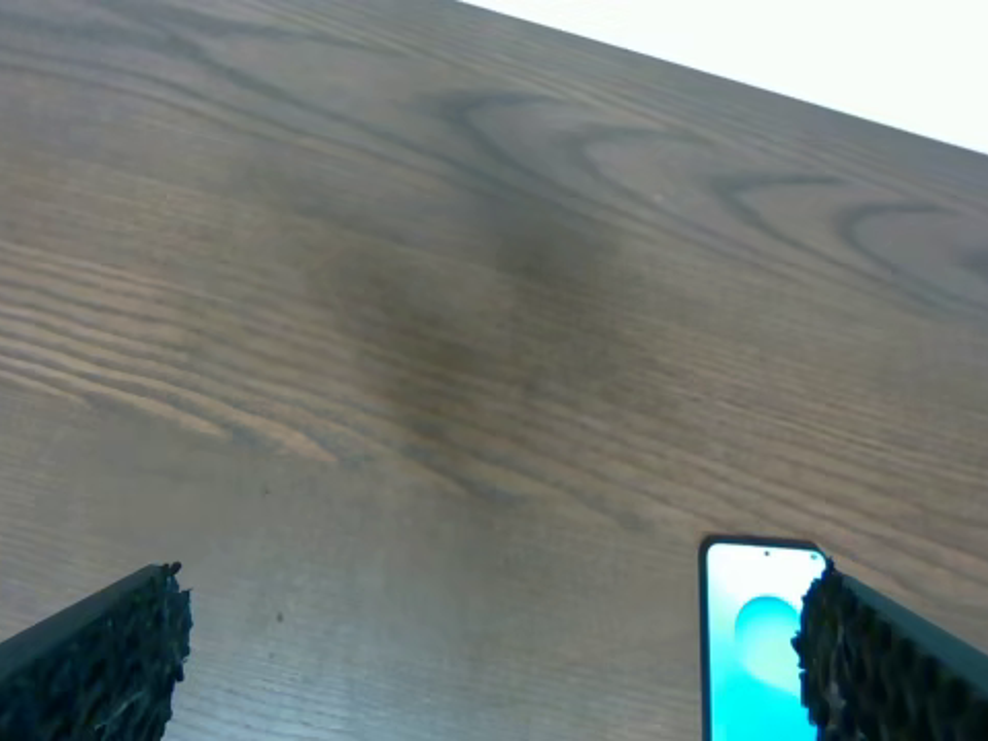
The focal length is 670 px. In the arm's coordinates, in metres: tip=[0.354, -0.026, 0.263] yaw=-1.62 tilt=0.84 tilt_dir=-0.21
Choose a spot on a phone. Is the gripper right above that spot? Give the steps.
Phone: pixel (758, 569)
Where the gripper would land: (405, 621)
Error right in the picture ≈ 0.196 m
Error up in the picture ≈ 0.030 m
Picture right, in the arm's axes = (cos(yaw), sin(yaw)) = (cos(-1.62), sin(-1.62)) = (-0.049, -0.999)
Picture up, in the arm's axes = (-sin(yaw), cos(yaw)) = (0.999, -0.049)
Move = error right · picture right + error up · picture up = 0.196 · (-0.049, -0.999) + 0.030 · (0.999, -0.049) = (0.020, -0.197) m
Target = tip + move = (0.354, -0.026) + (0.020, -0.197) = (0.374, -0.223) m
Length of the move = √(0.020² + (-0.197)²) = 0.198 m
Lined up (within 0.02 m)? 0.198 ≥ 0.02, so no
